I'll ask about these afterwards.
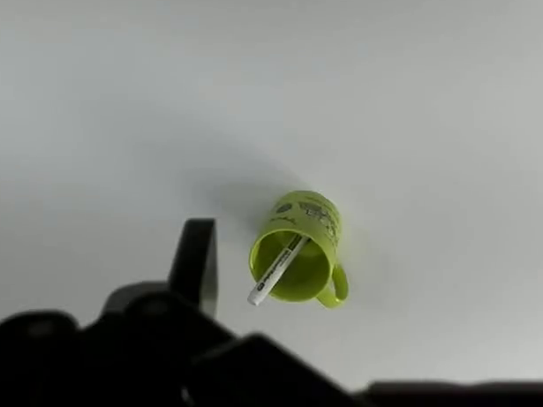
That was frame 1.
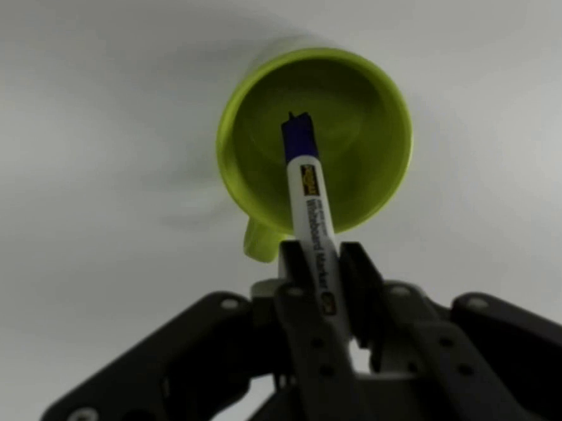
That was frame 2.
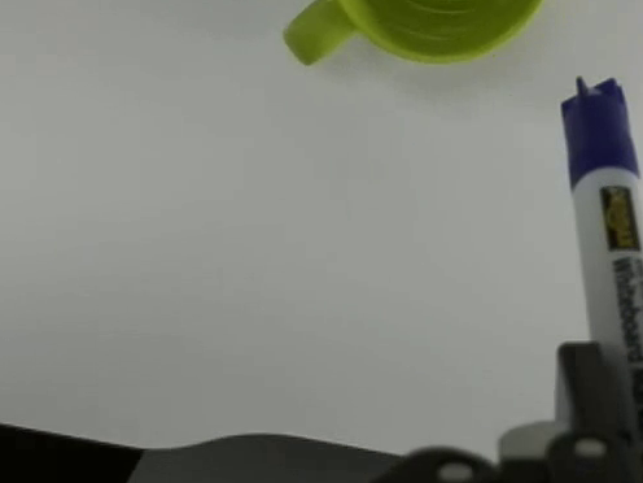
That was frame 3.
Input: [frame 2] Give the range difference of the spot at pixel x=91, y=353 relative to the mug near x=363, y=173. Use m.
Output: 0.101
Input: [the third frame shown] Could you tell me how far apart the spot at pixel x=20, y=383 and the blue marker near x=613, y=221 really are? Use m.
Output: 0.459
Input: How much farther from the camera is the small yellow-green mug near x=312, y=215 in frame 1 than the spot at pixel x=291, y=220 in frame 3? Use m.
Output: 0.173
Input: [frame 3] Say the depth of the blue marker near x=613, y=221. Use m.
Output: 0.182
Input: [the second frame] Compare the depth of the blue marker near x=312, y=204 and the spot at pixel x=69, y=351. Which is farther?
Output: spot at pixel x=69, y=351
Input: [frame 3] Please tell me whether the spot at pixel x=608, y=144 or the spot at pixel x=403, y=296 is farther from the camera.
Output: spot at pixel x=403, y=296
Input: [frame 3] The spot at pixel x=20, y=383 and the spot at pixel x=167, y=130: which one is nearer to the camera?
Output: spot at pixel x=167, y=130
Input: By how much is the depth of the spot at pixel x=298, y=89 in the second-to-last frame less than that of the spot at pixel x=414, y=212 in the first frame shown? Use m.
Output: 0.432
